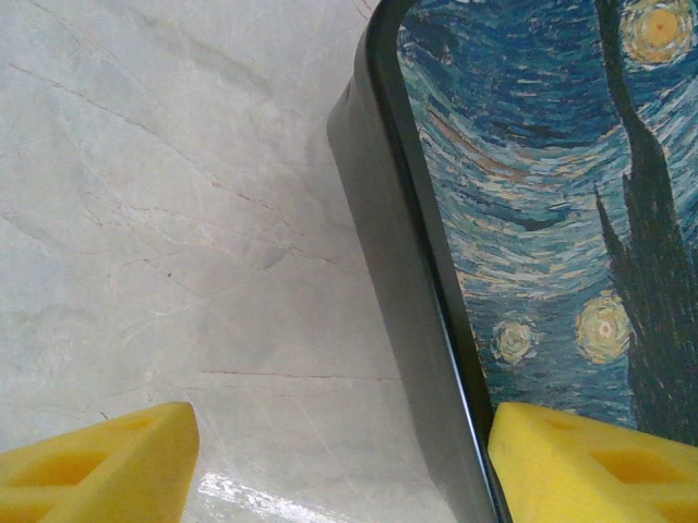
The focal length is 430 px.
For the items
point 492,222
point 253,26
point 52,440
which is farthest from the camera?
point 253,26

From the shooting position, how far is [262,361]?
168mm

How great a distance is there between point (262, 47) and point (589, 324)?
0.138 meters

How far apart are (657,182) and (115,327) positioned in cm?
17.7

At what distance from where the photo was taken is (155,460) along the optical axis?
7.4 centimetres

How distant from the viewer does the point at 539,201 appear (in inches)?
3.80

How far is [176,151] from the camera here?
0.154 m

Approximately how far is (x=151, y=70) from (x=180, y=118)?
0.019 m

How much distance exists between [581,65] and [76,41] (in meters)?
0.157

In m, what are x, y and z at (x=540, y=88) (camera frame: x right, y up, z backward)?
(0.045, 0.040, -0.098)

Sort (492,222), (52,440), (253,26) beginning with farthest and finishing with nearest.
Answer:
(253,26), (492,222), (52,440)

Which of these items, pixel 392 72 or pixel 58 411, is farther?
pixel 58 411

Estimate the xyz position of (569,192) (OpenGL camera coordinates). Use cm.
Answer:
(5.3, 1.6, -9.9)

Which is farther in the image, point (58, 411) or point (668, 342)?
point (58, 411)

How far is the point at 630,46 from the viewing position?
104 mm

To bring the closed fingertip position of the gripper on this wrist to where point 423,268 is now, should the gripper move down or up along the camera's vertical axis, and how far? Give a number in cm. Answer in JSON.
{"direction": "up", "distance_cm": 3.4}

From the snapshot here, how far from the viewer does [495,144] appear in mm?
94

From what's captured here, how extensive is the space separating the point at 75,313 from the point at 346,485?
12.8cm

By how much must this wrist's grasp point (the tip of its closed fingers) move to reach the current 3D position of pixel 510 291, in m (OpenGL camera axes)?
(0.036, 0.029, -0.001)

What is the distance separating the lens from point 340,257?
168 millimetres

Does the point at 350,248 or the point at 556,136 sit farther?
the point at 350,248

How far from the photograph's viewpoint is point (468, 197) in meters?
0.092

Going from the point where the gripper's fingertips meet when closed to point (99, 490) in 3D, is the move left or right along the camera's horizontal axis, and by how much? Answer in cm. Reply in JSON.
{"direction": "left", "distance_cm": 3.4}

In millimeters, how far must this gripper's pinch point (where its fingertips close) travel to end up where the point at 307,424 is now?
89

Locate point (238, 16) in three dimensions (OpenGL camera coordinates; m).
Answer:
(-0.037, 0.088, -0.151)

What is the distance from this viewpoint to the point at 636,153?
0.104 metres

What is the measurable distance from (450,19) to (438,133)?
0.026 meters
